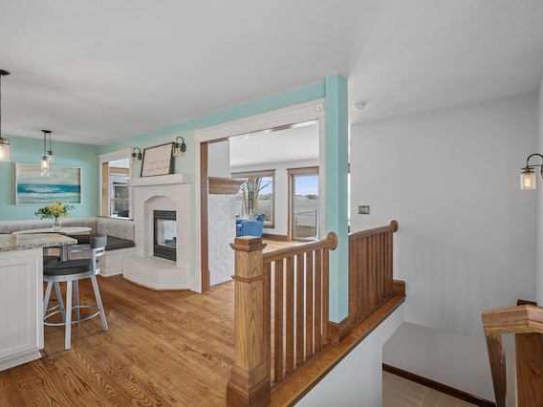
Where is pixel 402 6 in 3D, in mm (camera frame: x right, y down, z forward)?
(707, -1061, 1577)

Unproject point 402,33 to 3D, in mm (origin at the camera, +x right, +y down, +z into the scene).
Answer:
(827, -1067, 1844)

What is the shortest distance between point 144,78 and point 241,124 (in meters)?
1.03

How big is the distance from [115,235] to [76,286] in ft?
7.67

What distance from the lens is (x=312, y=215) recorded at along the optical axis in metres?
8.19

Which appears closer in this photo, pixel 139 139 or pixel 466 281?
pixel 466 281

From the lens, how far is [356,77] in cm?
252

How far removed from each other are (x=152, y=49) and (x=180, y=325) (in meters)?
2.42

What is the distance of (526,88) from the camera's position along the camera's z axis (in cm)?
271

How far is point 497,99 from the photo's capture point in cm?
296

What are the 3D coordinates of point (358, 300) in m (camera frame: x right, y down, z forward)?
(0.81, 0.91, 2.76)

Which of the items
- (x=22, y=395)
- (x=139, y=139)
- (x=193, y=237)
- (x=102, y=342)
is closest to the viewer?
(x=22, y=395)

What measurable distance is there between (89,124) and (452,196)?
475cm

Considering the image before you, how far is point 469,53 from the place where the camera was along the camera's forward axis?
2079 millimetres

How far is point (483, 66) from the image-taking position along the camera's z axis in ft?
7.49

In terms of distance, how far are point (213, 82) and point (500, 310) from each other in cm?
259

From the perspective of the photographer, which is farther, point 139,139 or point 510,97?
point 139,139

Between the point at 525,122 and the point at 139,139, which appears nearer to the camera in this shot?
the point at 525,122

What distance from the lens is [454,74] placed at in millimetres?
2422

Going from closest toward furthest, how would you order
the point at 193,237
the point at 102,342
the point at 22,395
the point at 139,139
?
the point at 22,395 → the point at 102,342 → the point at 193,237 → the point at 139,139

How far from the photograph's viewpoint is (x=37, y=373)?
2161 millimetres

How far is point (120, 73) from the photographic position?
247cm

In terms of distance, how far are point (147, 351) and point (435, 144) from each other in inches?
140
